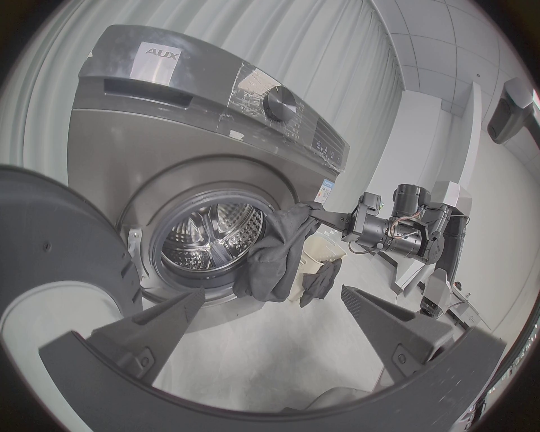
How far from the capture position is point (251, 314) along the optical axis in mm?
664

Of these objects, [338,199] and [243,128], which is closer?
[243,128]

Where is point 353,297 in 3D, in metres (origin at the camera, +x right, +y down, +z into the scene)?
(0.053, 0.052, 0.078)

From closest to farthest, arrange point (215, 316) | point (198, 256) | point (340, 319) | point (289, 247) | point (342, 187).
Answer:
point (289, 247) → point (215, 316) → point (198, 256) → point (340, 319) → point (342, 187)

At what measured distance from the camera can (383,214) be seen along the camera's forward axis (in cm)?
193.3

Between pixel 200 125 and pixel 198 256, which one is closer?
pixel 200 125

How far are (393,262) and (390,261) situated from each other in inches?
2.35

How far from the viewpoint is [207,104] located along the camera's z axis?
0.509 ft

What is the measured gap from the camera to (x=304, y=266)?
0.736m

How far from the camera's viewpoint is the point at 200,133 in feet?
0.576

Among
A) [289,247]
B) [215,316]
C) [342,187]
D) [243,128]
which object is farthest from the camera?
[342,187]

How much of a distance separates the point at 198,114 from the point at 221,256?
0.543m

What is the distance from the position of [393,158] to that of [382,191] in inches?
21.75

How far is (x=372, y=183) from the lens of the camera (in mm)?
2023

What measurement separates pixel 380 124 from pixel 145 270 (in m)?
2.445

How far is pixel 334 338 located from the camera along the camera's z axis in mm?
654

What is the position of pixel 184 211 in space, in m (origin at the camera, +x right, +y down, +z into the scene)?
(-0.146, -0.007, 0.228)

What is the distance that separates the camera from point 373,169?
1.910 meters

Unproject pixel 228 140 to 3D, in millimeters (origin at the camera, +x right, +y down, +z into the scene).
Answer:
(-64, -115, 202)

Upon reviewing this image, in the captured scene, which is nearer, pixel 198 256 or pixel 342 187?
pixel 198 256

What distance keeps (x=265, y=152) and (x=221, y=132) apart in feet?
0.284

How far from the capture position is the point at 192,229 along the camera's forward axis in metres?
0.587

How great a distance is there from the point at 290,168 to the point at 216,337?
0.714 metres
